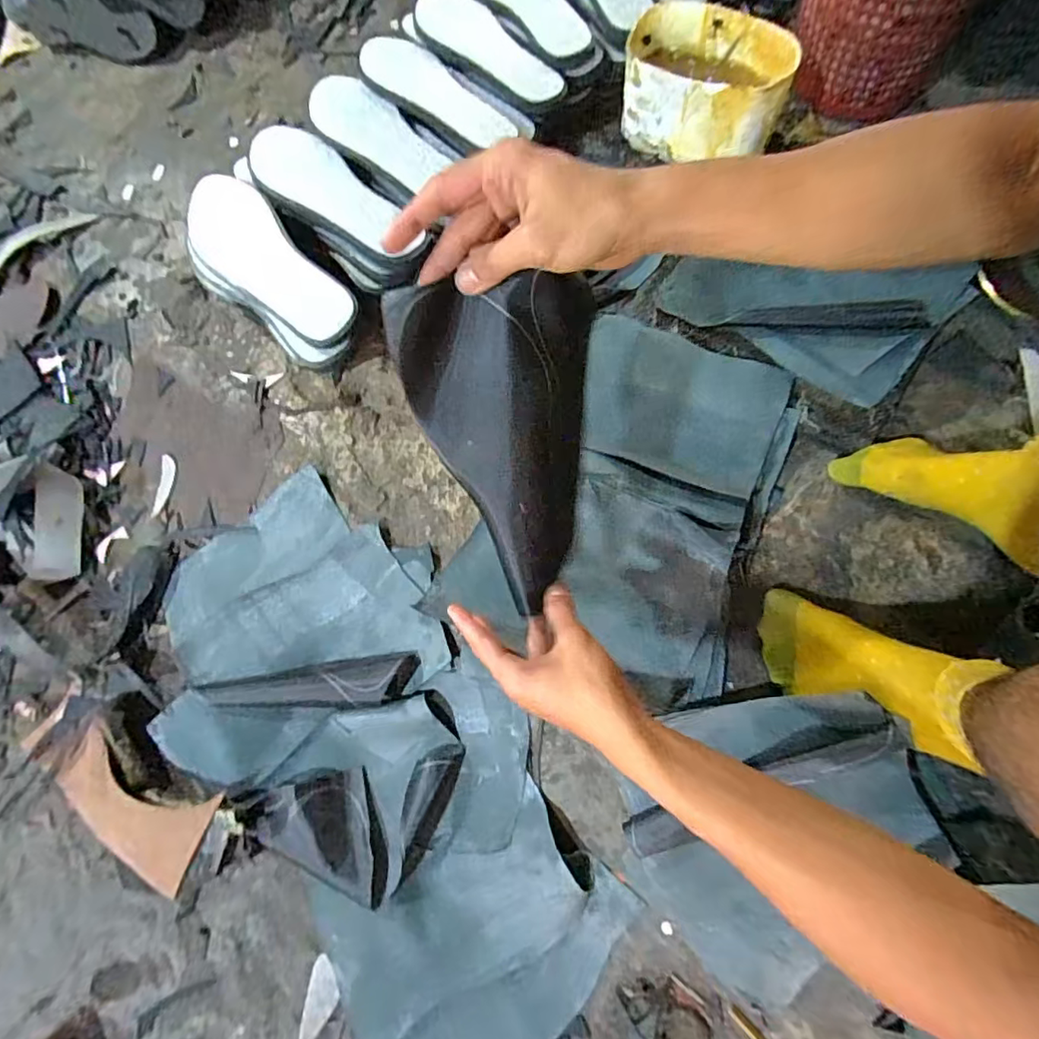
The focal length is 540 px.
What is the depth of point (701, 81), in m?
0.638
